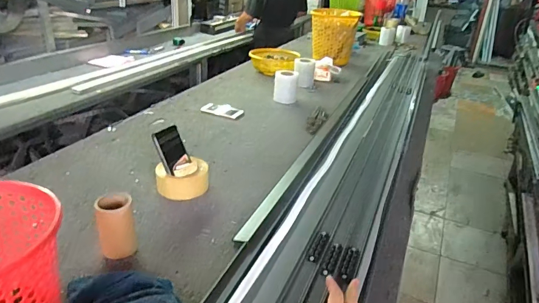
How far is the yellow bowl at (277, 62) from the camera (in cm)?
180.0
